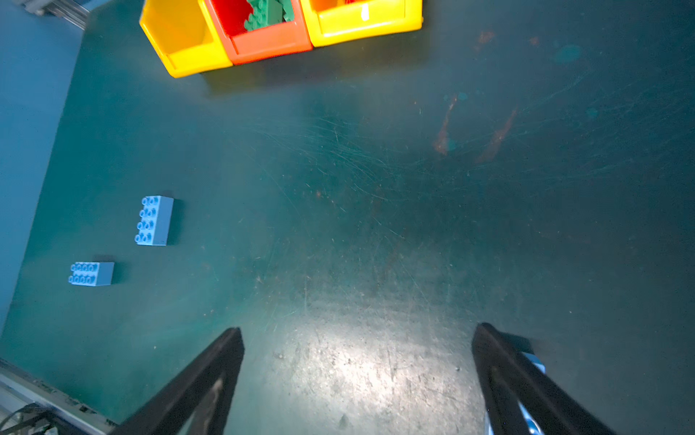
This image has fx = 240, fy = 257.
<question>Is the studded blue brick at 155,213 more than 2 centimeters wide, edge to edge?
(A) No (B) Yes</question>
<answer>(B) Yes</answer>
<question>What's farther from the viewpoint: the studded blue brick at 155,213 or the yellow bin at 338,21?
(A) the studded blue brick (B) the yellow bin</question>
<answer>(A) the studded blue brick</answer>
